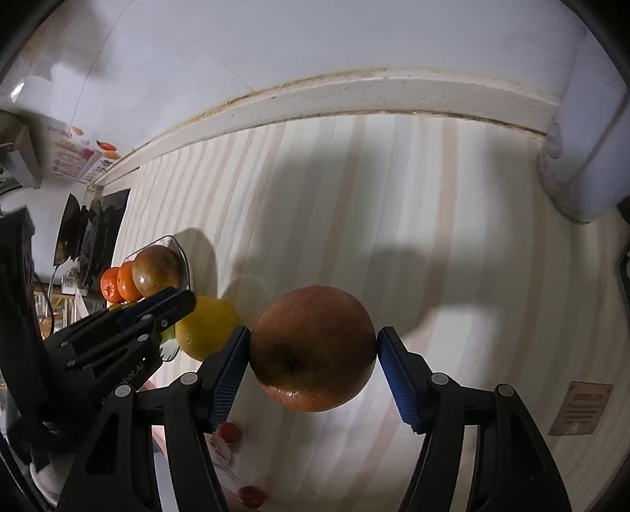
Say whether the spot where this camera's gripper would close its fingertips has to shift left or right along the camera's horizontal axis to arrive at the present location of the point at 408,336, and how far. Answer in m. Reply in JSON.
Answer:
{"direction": "right", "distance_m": 0.067}

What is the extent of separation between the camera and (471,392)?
63 millimetres

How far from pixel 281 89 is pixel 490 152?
203mm

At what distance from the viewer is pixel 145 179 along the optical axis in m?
0.41

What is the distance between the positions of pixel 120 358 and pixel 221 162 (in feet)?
0.88

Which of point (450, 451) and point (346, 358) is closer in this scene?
point (450, 451)

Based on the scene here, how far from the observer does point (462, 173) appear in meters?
0.15

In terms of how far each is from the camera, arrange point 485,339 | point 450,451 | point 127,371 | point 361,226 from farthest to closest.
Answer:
1. point 361,226
2. point 485,339
3. point 127,371
4. point 450,451

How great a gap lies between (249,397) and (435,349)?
17.7 cm

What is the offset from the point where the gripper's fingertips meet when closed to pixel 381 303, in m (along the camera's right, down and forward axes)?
(0.048, -0.011, 0.043)

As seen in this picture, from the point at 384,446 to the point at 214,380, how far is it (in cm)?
15.9

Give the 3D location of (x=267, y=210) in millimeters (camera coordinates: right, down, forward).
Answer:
(-45, -56, 231)

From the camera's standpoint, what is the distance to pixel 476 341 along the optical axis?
0.448ft

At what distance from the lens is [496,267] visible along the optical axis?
13.7 cm

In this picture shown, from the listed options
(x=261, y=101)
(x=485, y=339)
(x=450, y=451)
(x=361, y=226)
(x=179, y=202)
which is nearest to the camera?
(x=450, y=451)

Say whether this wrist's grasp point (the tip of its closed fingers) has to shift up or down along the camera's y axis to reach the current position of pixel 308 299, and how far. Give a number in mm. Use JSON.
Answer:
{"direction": "up", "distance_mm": 23}

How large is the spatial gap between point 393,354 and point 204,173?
0.32 meters

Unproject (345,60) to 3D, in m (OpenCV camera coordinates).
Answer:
(0.027, -0.175, 0.148)

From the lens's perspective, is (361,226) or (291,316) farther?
(361,226)

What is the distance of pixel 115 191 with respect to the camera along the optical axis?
529 millimetres

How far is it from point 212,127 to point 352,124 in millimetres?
199

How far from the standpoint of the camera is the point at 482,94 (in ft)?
0.39

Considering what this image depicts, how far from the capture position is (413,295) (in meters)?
0.16

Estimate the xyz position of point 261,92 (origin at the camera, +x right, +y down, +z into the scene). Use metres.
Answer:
(-0.056, -0.188, 0.208)

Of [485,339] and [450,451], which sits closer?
[450,451]

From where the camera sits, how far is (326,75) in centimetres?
17.1

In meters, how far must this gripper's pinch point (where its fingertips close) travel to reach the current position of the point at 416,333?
0.08
